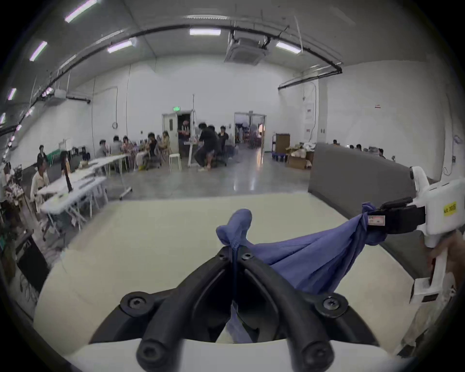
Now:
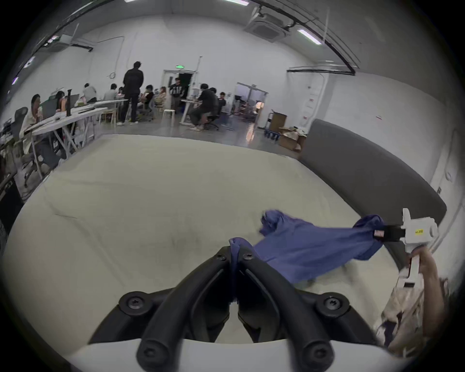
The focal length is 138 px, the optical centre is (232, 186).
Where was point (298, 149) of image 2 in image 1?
[309, 166]
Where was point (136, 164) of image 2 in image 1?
[140, 245]
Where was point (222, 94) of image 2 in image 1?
[222, 128]
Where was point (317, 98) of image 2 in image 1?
[314, 107]
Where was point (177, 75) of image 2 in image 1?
[176, 117]
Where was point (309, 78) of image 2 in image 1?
[301, 89]
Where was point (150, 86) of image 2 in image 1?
[152, 134]
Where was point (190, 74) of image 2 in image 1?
[188, 114]
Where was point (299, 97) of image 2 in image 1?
[297, 111]
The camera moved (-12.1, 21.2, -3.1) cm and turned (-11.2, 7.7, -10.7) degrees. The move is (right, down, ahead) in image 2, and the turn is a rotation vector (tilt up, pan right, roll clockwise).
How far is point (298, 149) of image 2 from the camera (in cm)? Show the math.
In image 1: (309, 166)
Lens distortion: too large to triangulate
Depth by eye ≈ 440.8 cm
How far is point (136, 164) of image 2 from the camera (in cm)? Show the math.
In image 1: (140, 245)
Lens distortion: too large to triangulate
Depth by eye ≈ 58.0 cm
